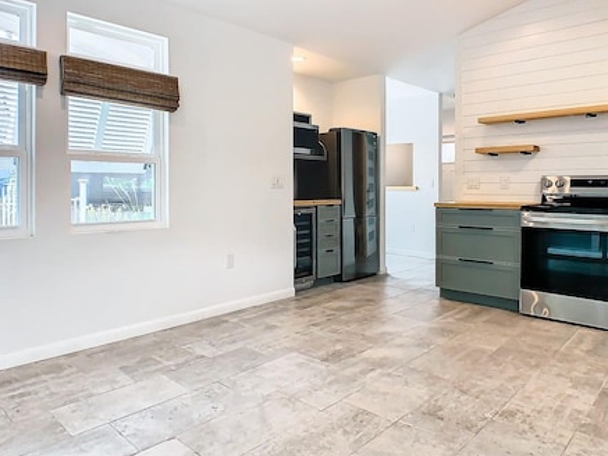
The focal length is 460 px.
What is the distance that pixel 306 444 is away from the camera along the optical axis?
6.48 ft

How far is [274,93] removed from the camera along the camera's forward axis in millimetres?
4320

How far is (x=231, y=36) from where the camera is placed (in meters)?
3.88

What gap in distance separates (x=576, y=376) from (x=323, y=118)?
4179 mm

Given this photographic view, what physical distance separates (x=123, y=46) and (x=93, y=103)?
532 mm

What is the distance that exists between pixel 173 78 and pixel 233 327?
1949mm

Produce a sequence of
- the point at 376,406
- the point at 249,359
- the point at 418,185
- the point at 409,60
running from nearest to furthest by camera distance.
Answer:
the point at 376,406
the point at 249,359
the point at 409,60
the point at 418,185

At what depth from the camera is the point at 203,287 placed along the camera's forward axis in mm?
3799

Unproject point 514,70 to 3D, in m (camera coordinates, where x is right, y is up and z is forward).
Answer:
(1.94, 1.48, 4.35)

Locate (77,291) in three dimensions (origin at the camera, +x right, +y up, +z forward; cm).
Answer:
(-150, -41, 300)

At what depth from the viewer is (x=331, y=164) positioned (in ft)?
17.5

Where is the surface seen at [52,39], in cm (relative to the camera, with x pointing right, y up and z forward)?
(-159, 119, 276)

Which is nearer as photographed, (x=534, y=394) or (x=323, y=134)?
(x=534, y=394)

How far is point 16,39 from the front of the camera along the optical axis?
105 inches

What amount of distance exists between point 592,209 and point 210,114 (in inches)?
120

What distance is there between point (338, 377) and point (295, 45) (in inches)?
128

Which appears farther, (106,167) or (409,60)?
(409,60)

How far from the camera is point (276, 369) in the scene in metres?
2.75

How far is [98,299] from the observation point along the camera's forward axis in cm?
311

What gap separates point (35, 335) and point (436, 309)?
3113 mm

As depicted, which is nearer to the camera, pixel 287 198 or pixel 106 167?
pixel 106 167

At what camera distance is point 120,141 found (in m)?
3.24

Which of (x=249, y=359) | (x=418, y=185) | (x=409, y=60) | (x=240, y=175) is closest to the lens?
(x=249, y=359)
